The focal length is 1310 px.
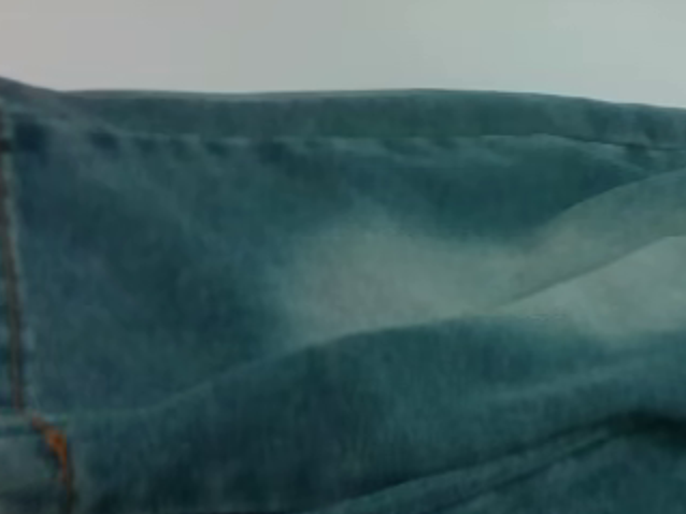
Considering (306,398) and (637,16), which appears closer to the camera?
(306,398)

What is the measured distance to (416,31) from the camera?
0.542 meters

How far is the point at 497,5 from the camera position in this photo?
592 mm

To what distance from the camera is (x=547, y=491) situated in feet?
0.981

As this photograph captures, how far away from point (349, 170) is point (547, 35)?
0.661 ft

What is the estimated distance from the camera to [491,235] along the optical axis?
409 millimetres

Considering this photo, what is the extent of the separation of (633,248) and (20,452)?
21.4 centimetres

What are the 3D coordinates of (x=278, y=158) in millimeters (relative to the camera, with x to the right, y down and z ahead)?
(-20, -30, 409)

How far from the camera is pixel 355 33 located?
0.522 m

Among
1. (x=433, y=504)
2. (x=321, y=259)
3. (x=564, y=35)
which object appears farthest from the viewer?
(x=564, y=35)

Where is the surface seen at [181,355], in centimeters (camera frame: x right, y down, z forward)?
(-3.9, 2.4, 32.2)

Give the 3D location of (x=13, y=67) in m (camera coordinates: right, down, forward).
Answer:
(-0.101, -0.058, 0.424)

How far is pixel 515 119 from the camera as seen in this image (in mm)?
465

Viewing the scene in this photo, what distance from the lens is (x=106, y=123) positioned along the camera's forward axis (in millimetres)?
393

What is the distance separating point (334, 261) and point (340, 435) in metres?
0.097

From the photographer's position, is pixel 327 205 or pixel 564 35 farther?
pixel 564 35

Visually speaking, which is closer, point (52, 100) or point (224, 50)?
point (52, 100)

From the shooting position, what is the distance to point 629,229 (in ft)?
1.338

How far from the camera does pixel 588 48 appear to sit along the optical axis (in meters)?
0.582

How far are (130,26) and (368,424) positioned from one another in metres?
0.231

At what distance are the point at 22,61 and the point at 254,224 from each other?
104mm

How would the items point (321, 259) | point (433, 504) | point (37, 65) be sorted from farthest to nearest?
point (37, 65)
point (321, 259)
point (433, 504)

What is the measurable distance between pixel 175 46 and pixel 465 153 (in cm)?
10.9
